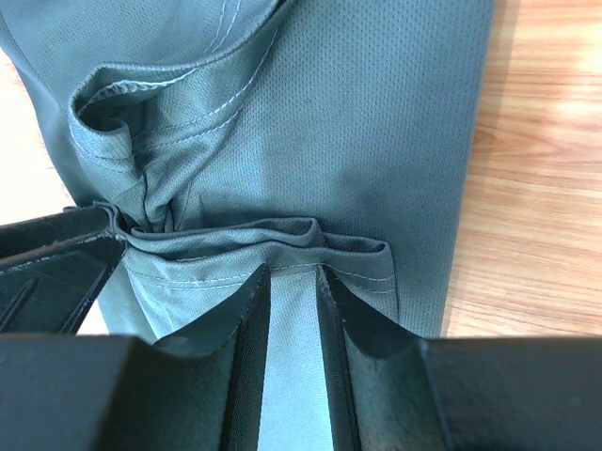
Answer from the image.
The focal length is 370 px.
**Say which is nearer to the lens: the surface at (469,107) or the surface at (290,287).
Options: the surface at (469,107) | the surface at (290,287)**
the surface at (469,107)

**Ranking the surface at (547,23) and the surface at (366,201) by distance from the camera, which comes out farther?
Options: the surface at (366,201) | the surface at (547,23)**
the surface at (366,201)

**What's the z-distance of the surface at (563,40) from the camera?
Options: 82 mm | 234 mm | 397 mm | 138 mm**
82 mm

